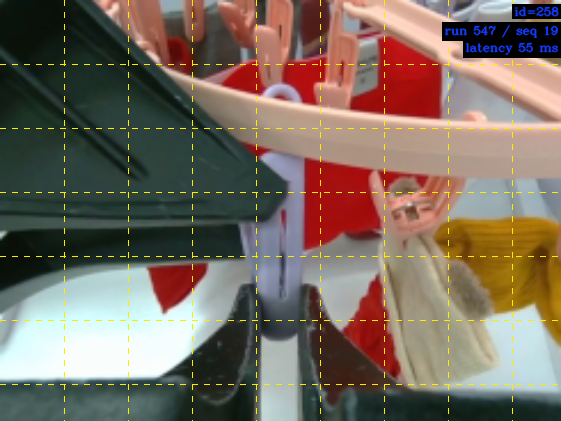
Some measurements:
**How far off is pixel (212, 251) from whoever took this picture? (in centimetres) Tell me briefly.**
15.6 cm, roughly.

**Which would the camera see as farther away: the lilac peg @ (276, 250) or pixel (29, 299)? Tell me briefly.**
My answer is pixel (29, 299).

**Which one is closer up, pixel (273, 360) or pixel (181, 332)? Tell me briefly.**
Pixel (273, 360) is nearer the lens.

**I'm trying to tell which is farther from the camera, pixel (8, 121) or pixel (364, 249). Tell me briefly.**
Pixel (364, 249) is further away.

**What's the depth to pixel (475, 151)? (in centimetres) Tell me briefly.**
11.2 cm.

